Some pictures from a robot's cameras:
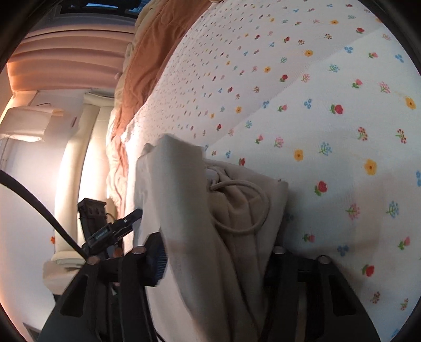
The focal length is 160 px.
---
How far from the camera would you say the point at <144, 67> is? The camera is 52.5 centimetres from the point at <144, 67>.
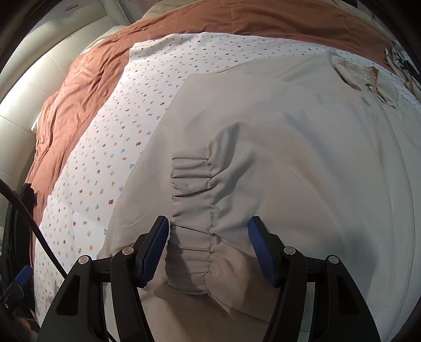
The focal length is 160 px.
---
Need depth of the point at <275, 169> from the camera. I'd estimate 13.3 centimetres.
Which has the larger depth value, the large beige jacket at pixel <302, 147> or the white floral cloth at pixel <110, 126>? The farther one is the white floral cloth.
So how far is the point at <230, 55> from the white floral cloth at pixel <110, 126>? My estimate is 29.9 centimetres.
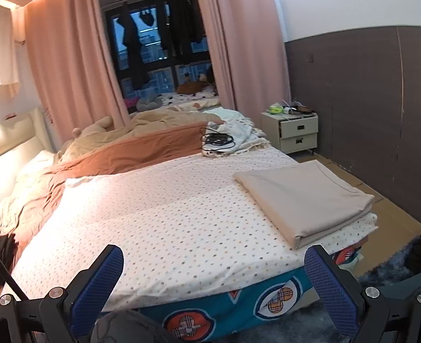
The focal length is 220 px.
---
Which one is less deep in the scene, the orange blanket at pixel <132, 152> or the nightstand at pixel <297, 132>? It's the orange blanket.
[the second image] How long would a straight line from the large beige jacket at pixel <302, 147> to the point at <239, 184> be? That's roughly 7.3 centimetres.
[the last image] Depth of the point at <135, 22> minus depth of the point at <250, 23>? 30.1 centimetres farther.
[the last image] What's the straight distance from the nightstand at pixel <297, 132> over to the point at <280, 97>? It comes to 54.1 centimetres.
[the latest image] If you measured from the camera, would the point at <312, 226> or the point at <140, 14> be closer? Closer: the point at <312, 226>
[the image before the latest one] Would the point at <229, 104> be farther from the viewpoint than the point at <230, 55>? no
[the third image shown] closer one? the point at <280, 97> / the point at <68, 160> The point at <68, 160> is in front.
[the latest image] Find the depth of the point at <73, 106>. Approximately 181.1 centimetres.
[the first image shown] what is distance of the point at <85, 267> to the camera 6.2 centimetres or so.
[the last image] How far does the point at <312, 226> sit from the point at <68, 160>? Somewhere around 167.7 centimetres.
